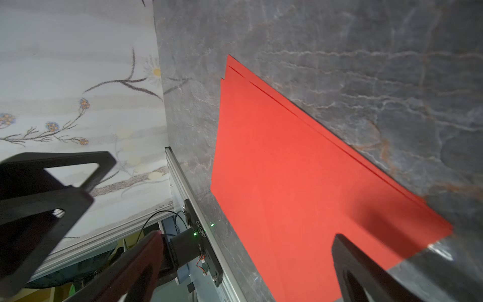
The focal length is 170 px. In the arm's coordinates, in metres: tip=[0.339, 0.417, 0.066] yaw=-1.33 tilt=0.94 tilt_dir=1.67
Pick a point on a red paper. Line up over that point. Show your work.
Red paper: at (297, 190)
Spot straight below the gripper: (308, 202)
Error right in the image ≈ -0.011 m
Error up in the image ≈ 0.004 m
Image right, in the arm's axes = (cos(yaw), sin(yaw)) = (cos(-1.33), sin(-1.33)) = (0.238, -0.971)
Image up, in the arm's axes = (-sin(yaw), cos(yaw)) = (0.971, 0.238)
Move = error right × image right + error up × image up = -0.011 × (0.238, -0.971) + 0.004 × (0.971, 0.238) = (0.001, 0.012) m
Target = tip + move = (0.339, 0.417) + (0.001, 0.012) = (0.340, 0.429) m
Length of the move = √(0.001² + 0.012²) = 0.012 m
Lined up before moving (within 0.02 m)? 0.012 < 0.02, so yes
